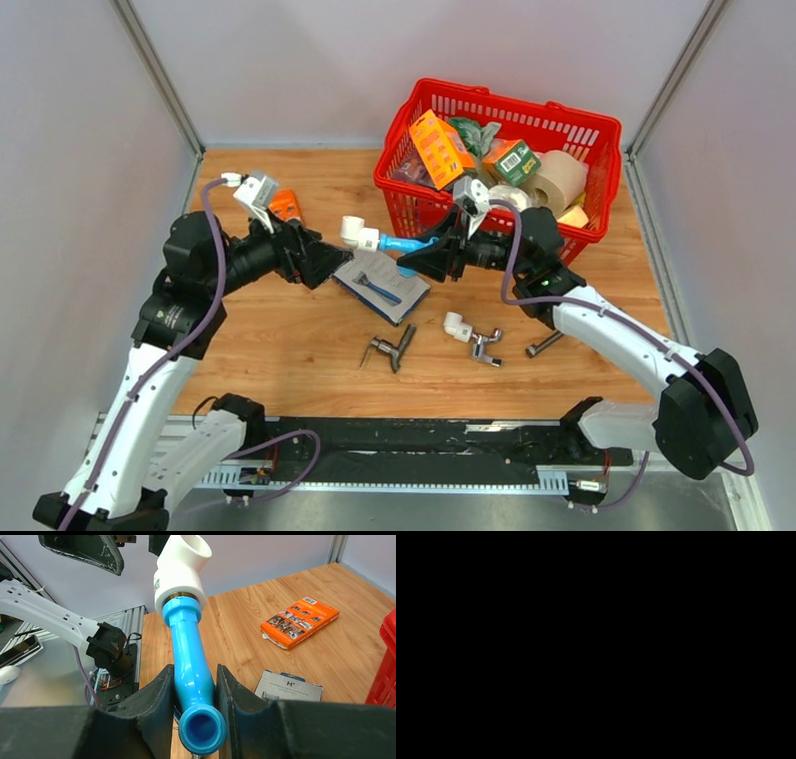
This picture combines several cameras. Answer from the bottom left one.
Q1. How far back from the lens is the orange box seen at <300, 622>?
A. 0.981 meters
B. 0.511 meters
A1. B

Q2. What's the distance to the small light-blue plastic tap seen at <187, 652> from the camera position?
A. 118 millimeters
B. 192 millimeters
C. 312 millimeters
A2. A

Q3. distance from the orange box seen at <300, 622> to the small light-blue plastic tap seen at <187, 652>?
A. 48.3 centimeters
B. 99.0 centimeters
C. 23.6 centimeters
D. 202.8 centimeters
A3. A

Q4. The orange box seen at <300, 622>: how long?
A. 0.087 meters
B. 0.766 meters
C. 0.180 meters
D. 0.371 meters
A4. C

